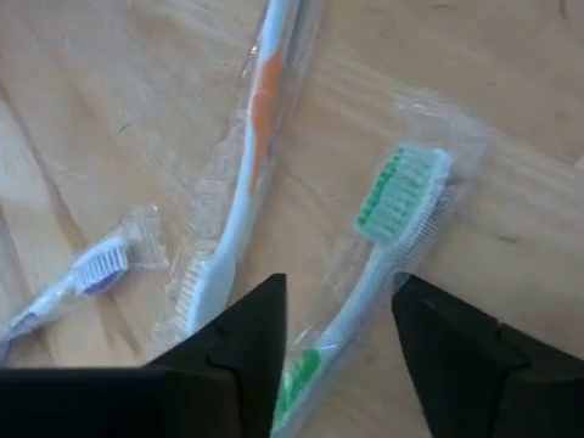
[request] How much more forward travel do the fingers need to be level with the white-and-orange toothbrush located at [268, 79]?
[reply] Estimated 26mm.
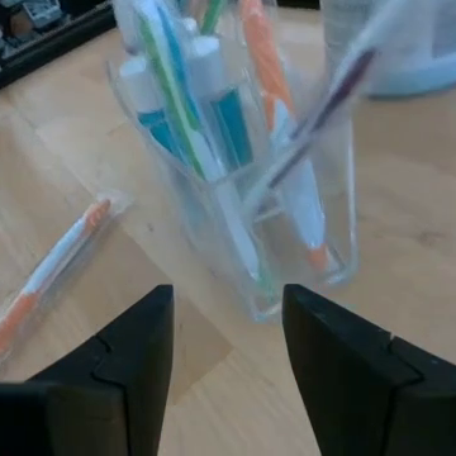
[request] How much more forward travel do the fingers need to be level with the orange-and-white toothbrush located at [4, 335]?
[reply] Estimated 83mm.
